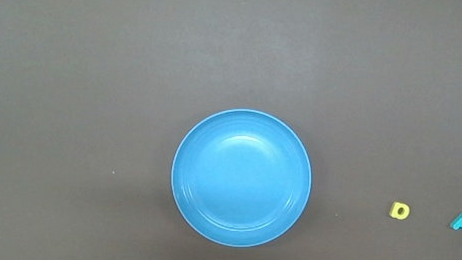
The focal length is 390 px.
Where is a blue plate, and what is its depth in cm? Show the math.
Position in the image: (241, 178)
Opposite edges: (192, 226), (290, 129)
Apparent size = sqrt((290 - 192)^2 + (226 - 129)^2) = 138 px
True size ≈ 19.7 cm
Distance = focal length * true size / apparent size = 390 * 19.7 / 138 = 55.7 cm
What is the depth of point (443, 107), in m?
0.561
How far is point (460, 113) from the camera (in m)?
0.562
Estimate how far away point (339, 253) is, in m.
0.595
